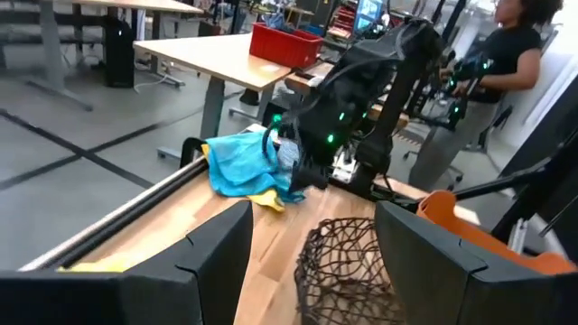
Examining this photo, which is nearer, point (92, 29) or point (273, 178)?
point (273, 178)

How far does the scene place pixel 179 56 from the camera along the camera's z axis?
152.3 centimetres

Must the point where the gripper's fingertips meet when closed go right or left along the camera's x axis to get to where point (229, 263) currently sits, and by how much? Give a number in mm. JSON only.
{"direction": "left", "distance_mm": 26}

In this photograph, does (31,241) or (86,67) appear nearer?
(31,241)

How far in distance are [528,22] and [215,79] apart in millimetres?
1848

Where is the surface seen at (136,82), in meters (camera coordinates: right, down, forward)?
(-1.706, -0.911, 3.214)

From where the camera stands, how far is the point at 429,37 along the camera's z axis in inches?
21.48

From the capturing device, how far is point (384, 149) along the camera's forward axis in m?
0.71

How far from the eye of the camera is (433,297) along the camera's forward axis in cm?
7.1

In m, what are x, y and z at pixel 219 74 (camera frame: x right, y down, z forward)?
(-0.365, -0.459, 1.480)

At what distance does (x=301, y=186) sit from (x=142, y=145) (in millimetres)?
2101

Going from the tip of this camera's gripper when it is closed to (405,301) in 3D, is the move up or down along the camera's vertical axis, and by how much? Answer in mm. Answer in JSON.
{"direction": "down", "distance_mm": 21}

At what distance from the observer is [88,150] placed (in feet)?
6.64

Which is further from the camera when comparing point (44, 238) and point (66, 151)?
point (66, 151)

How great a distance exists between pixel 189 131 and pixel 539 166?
2474 mm

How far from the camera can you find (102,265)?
1.351ft

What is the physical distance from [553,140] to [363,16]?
2270 millimetres

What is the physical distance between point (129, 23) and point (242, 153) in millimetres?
3203

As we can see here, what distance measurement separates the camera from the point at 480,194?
0.70 m

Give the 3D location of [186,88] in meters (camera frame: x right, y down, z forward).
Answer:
(-1.238, -0.911, 3.454)

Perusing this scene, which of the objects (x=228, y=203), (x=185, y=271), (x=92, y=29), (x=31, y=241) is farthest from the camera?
(x=92, y=29)

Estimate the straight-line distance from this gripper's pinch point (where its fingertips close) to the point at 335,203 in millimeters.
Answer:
639

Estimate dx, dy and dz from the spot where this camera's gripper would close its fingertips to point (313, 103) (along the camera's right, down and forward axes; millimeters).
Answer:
(21, -104, 294)

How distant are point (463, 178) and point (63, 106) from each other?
3.92 meters

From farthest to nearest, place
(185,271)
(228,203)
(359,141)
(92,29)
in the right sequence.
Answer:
(92,29), (359,141), (228,203), (185,271)

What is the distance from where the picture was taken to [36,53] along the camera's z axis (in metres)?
3.08

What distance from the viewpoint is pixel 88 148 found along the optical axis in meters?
2.04
